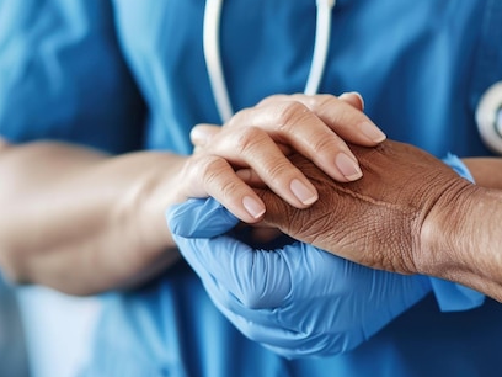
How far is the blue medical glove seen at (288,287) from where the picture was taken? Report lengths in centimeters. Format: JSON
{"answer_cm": 71.3}
